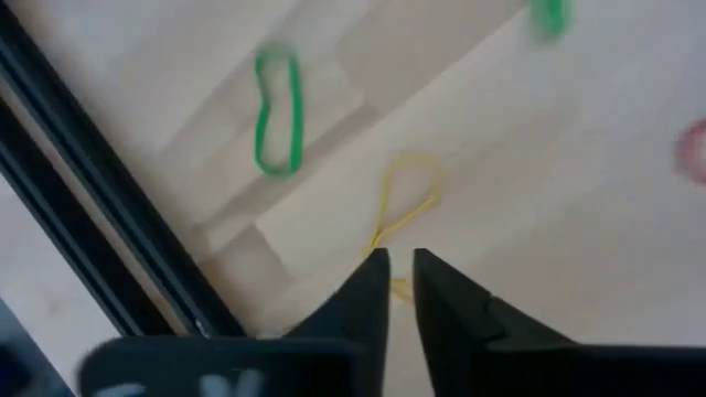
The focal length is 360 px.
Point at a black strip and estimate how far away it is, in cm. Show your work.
Location: (28, 72)
Edge pixels: (88, 192), (124, 166)
Span in pixels = √((124 - 88)² + (192 - 166)²) = 44 px
True span ≈ 2.8 cm
Depth = focal length × true span / span in pixels = 360 × 2.8 / 44 = 22.9 cm
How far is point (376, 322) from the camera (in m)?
0.063
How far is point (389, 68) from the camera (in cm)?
19.1
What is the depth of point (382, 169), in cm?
20.3
